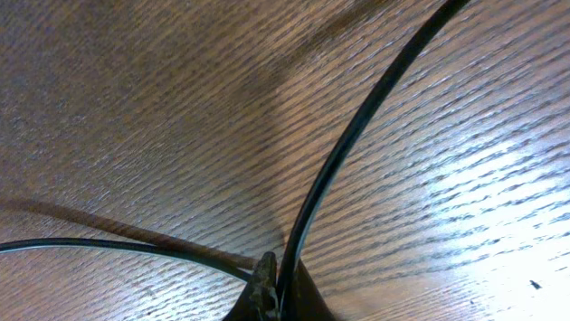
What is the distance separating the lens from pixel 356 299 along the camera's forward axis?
10.7 centimetres

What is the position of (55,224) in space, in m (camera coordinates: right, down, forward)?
(-0.088, 0.025, 0.112)

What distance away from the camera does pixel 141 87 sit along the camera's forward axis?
0.090 meters

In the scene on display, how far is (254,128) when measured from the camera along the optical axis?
9.0 centimetres

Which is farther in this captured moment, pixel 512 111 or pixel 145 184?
pixel 145 184

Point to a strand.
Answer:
[348, 135]

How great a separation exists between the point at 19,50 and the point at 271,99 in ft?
0.265

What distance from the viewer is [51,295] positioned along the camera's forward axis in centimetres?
12.5

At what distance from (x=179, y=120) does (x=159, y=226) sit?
0.041 metres

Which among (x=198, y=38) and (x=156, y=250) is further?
(x=156, y=250)

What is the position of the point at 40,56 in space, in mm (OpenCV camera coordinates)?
(-76, -32, 91)

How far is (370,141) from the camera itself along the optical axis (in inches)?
3.44

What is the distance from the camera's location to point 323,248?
0.333ft

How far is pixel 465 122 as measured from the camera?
0.270ft

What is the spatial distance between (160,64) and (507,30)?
9.4 centimetres

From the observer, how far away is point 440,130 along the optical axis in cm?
8.4

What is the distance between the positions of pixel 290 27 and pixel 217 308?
0.106 meters
